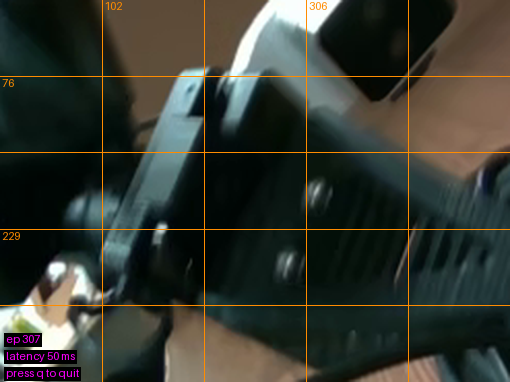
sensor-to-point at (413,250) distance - 0.165m
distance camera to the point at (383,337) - 0.166m
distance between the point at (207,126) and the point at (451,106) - 0.641m
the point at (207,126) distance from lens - 0.182m
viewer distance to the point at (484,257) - 0.158m
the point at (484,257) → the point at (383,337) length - 0.029m
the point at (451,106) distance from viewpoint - 0.781m
